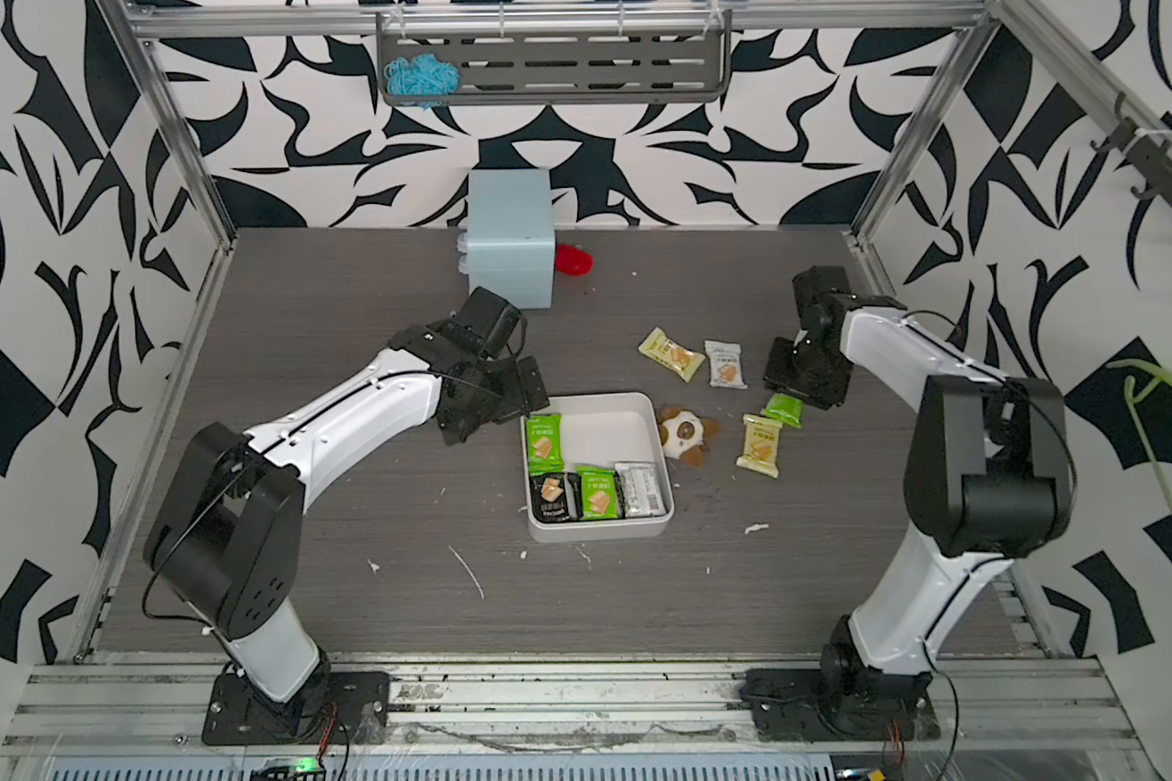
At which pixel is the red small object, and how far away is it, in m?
(571, 261), 1.175 m
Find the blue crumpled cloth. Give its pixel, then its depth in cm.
(424, 79), 92.5 cm
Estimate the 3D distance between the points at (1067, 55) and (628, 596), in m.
0.826
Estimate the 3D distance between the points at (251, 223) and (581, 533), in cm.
81.9
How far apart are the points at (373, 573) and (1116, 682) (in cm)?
86.9
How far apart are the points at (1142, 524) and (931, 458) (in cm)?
41.1
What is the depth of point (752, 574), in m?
0.851
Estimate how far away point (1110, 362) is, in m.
0.756
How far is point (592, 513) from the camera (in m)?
0.865
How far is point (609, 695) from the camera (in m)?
0.765
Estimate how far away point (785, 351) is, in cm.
89.6
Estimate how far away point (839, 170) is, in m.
1.174
